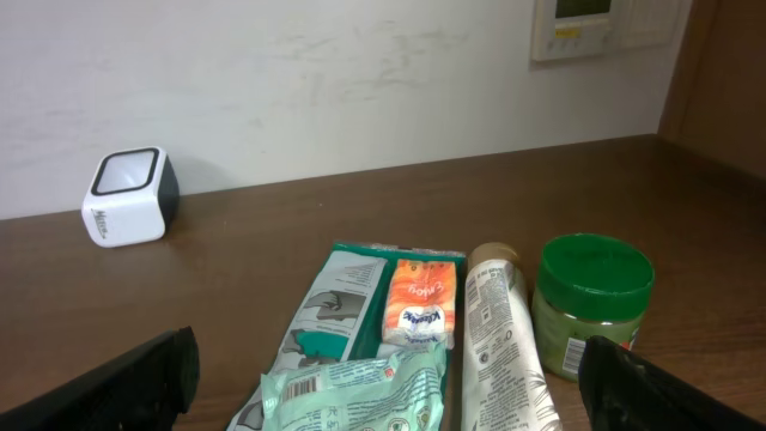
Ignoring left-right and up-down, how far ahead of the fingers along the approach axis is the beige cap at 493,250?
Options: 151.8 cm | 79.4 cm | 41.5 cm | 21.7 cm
21.7 cm
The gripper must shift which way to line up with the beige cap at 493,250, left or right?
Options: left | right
right
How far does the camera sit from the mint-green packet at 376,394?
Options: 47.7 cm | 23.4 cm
23.4 cm
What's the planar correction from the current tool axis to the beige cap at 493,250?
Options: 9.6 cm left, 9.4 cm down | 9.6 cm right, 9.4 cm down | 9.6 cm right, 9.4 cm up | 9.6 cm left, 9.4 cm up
9.6 cm right, 9.4 cm down
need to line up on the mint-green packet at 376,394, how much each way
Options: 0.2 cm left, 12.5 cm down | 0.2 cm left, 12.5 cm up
0.2 cm left, 12.5 cm down
